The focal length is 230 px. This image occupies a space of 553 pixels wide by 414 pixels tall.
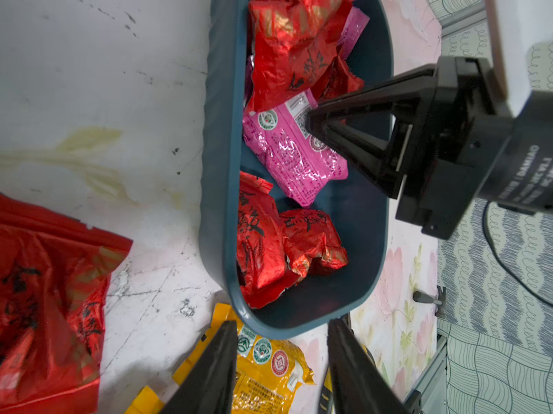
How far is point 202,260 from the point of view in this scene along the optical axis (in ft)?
0.539

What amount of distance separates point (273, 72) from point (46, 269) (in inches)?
5.39

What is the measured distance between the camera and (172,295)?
0.512 feet

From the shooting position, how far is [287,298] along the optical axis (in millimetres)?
172

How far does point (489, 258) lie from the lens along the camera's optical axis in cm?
51.8

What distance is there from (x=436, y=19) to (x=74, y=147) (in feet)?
2.231

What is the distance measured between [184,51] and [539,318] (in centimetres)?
73.8

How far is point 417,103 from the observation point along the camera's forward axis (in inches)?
4.92

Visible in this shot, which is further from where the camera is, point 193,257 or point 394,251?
point 394,251

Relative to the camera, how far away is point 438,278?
599 millimetres

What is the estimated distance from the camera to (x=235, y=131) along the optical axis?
108 mm

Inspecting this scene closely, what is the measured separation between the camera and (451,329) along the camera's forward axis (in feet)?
1.901

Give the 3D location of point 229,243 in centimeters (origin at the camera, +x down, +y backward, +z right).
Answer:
(1.6, -10.9, -2.2)

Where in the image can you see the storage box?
(221, 179)

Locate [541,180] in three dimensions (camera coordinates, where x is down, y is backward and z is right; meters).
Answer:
(-0.012, -0.104, 0.123)

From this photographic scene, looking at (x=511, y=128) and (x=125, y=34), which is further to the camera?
(x=125, y=34)

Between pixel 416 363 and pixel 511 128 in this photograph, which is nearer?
pixel 511 128

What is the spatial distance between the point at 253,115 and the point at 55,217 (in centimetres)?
11.4

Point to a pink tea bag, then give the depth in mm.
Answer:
(293,158), 171 mm
